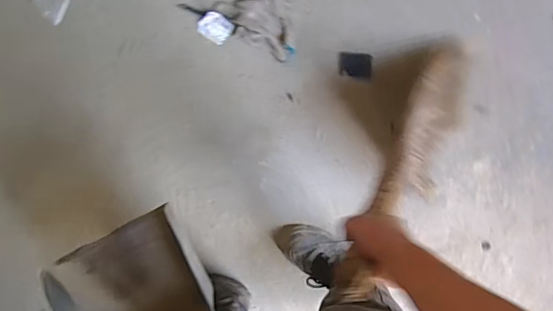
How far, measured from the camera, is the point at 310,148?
3.664 ft

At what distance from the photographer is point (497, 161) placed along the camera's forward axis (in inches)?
45.87

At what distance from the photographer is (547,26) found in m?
1.122

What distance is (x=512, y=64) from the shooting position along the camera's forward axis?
3.720 ft

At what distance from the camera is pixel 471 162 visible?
1.162 metres

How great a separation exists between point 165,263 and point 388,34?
0.686 meters

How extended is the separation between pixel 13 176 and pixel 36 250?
0.581ft

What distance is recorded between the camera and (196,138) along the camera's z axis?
1.125 m

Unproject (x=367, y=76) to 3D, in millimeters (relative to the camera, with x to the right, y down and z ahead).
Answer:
(208, -180, 1104)

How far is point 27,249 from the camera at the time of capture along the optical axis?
3.651 ft

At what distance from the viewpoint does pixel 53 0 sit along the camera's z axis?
1.029 metres

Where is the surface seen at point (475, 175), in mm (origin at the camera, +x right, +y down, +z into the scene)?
(480, 48, 1168)

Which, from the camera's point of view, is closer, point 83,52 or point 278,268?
point 83,52

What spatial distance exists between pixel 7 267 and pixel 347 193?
0.812 meters

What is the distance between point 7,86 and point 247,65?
1.687 feet

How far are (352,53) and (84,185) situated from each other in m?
0.676

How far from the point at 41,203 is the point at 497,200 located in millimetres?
1068

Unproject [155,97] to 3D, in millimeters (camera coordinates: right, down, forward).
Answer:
(-275, -132, 1099)

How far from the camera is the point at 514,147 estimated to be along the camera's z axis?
1166 mm

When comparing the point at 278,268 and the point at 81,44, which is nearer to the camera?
the point at 81,44
